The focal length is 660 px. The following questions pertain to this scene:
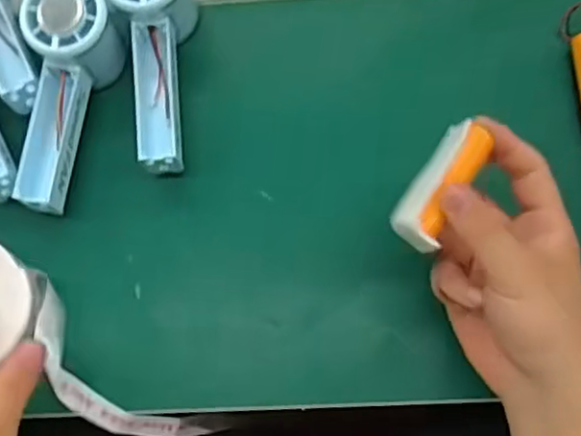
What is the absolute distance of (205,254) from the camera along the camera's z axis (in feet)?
1.549

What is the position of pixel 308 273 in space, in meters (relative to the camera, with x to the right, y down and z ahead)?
(0.012, 0.040, 0.460)

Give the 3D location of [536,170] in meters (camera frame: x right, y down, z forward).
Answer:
(0.141, -0.025, 0.391)

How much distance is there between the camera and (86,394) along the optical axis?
17.29 inches

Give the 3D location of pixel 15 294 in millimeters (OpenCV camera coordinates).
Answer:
(-191, 54, 450)

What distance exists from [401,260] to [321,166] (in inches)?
3.56

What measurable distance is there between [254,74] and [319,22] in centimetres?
6.1

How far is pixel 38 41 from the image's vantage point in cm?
45.8

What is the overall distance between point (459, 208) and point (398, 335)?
0.380 ft

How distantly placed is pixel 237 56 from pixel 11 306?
24.4 centimetres

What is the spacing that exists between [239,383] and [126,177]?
0.557ft

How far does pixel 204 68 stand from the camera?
1.665 ft

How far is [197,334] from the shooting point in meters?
0.461

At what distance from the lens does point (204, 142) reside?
1.616 feet

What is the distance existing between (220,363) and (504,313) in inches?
7.83

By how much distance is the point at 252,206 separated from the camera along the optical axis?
1.569 feet

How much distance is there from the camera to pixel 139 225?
1.568ft

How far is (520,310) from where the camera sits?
35.6cm
